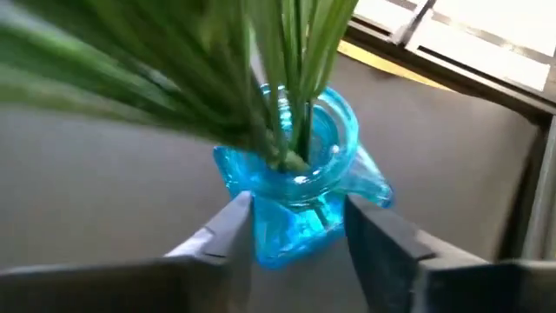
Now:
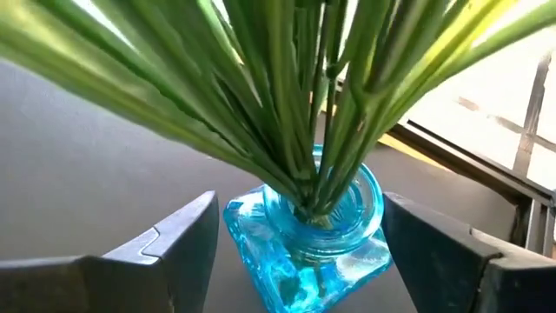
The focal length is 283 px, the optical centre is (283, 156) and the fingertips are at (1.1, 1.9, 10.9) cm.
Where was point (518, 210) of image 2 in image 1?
[539, 130]
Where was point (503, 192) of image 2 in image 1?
[525, 112]
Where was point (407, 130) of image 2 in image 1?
[418, 57]
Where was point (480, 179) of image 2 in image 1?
[500, 100]
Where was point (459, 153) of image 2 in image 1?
[477, 77]
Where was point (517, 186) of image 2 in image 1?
[544, 107]
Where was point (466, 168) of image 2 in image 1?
[485, 90]
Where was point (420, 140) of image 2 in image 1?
[434, 66]
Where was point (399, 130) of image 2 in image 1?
[405, 57]
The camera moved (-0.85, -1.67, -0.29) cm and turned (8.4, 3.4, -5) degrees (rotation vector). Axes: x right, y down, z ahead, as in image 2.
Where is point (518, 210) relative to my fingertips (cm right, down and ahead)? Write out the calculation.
Same point in image 1: (539, 130)
Lens distortion: small, but the point shifts too little to triangulate reliably
Estimated depth ≈ 25.9 cm
Right of the camera ≈ 21.7 cm
Down from the camera ≈ 5.0 cm
Offset = (right, down, depth) - fingertips = (21.7, 5.0, 25.9) - (1.1, 1.9, 10.9) = (20.6, 3.1, 15.0) cm
Would closing now pinch that exact spot? no
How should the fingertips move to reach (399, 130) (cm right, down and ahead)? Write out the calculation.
Same point in image 1: (405, 57)
Lens distortion: small
With the camera's turn undone = (405, 57) rotated by (-8.4, -3.4, 5) degrees = (387, 113)
Shift in y = 113 - 130 = -17 px
Pixels from centre = 113 - 156 = -43 px
Depth = (focal length · move down - pixels from centre · move ahead) / shift = (283 · (-1.67) - (-43) · (-0.29)) / (-17) = (-472.61 - 12.47) / (-17) = -485.08 / (-17) = 28.5 cm
Right of the camera = (x - centre x) · depth / focal length = (399 - 283) · 28.5 / 283 = 11.7 cm
Down from the camera = (y - centre y) · depth / focal length = (130 - 156) · 28.5 / 283 = -2.6 cm
Offset = (right, down, depth) - fingertips = (11.7, -2.6, 28.5) - (1.1, 1.9, 10.9) = (10.6, -4.5, 17.6) cm
Would closing now pinch that exact spot? no
